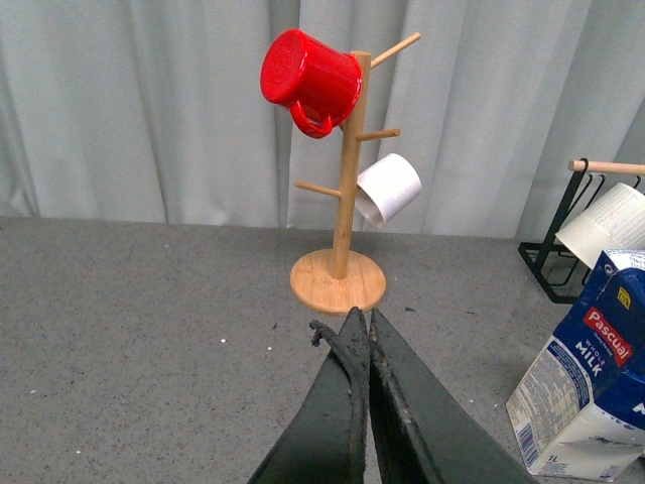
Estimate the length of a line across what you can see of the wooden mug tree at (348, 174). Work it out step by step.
Real size: about 29.4 cm
Edges: (329, 314), (365, 51)
Size in pixels = sqrt((365 - 329)^2 + (314 - 51)^2) = 265 px
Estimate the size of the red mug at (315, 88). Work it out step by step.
Real size: about 9.3 cm
Edges: (263, 62), (352, 106)
Size in pixels = sqrt((352 - 263)^2 + (106 - 62)^2) = 99 px
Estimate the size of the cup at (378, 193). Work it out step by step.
Real size: about 9.0 cm
Edges: (359, 211), (410, 164)
Size in pixels = sqrt((410 - 359)^2 + (211 - 164)^2) = 69 px
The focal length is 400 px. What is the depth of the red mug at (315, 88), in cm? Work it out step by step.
Distance = focal length * real size / size in pixels = 400 * 9.3 / 99 = 37.6 cm
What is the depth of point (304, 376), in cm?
42.1
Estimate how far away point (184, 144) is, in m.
0.589
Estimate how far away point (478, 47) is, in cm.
51.9
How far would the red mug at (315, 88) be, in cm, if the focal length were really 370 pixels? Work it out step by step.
Distance = focal length * real size / size in pixels = 370 * 9.3 / 99 = 34.8 cm
